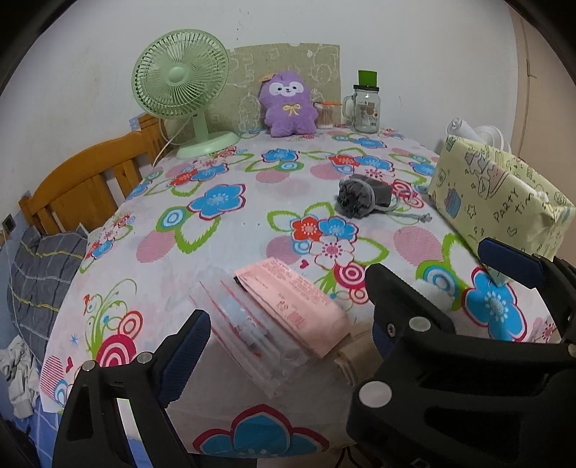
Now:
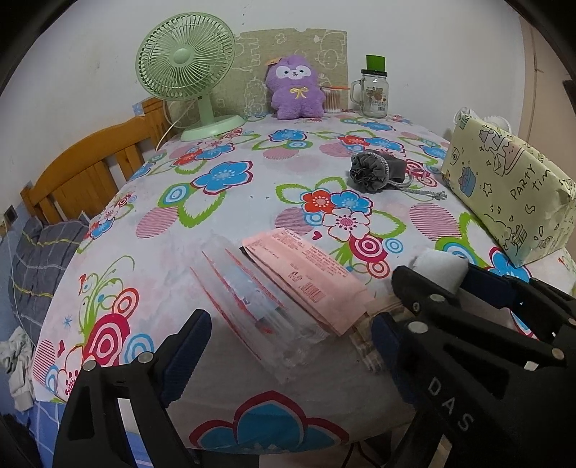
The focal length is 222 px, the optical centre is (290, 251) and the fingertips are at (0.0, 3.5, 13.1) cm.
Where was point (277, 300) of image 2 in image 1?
[266, 328]
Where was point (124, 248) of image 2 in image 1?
[125, 271]
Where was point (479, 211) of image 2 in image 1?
[463, 232]
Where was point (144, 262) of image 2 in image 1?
[146, 287]
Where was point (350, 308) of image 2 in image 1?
[331, 334]
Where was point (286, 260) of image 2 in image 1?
[274, 290]
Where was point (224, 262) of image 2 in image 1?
[219, 292]
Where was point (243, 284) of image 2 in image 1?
[236, 313]
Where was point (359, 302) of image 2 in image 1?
[339, 328]
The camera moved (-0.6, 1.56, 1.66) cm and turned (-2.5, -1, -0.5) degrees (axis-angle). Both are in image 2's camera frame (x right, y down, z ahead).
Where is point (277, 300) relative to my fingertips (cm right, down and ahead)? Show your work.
In image 1: (266, 328)
Lens distortion: too large to triangulate
Depth ~ 11.6 cm
Right of the camera = (x - centre x) * depth / focal length = (277 - 290) * 11.6 / 222 = -0.7 cm
Down from the camera = (y - centre y) * depth / focal length = (300 - 251) * 11.6 / 222 = 2.6 cm
Offset = (right, down, depth) - fingertips = (-0.7, 2.6, 11.6) - (0.0, 3.5, 13.1) = (-0.7, -0.9, -1.5) cm
If I closed now, would that point be between the fingertips? maybe
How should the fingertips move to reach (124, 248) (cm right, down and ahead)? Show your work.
In image 1: (125, 271)
Lens distortion: too large to triangulate
Depth ~ 19.0 cm
Right of the camera ~ -18.0 cm
Down from the camera ~ -0.3 cm
Offset = (right, down, depth) - fingertips = (-18.0, -0.3, 19.0) - (0.0, 3.5, 13.1) = (-18.0, -3.8, 5.9) cm
If I closed now, would that point be between the fingertips? no
